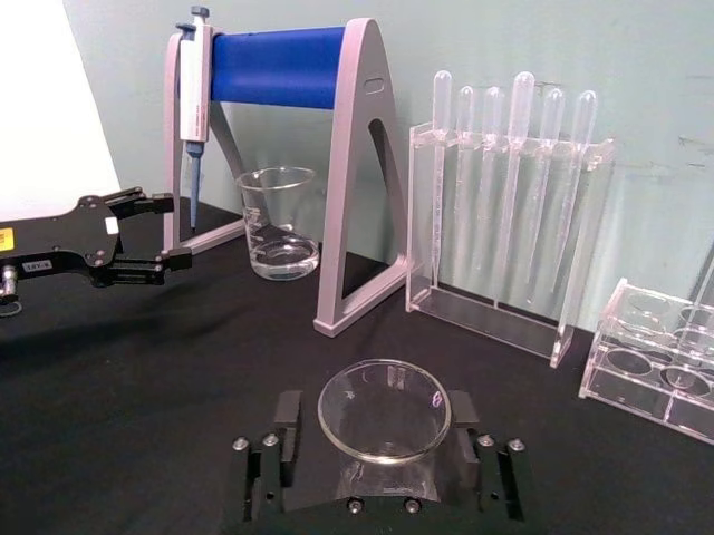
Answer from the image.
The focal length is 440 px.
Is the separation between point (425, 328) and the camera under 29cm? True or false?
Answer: False
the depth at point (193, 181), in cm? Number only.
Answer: 50.1
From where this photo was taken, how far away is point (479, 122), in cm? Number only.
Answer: 35.7
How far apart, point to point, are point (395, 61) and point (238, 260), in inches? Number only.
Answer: 12.1
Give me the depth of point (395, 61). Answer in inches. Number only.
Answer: 17.3
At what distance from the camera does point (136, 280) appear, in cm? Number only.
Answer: 34.4
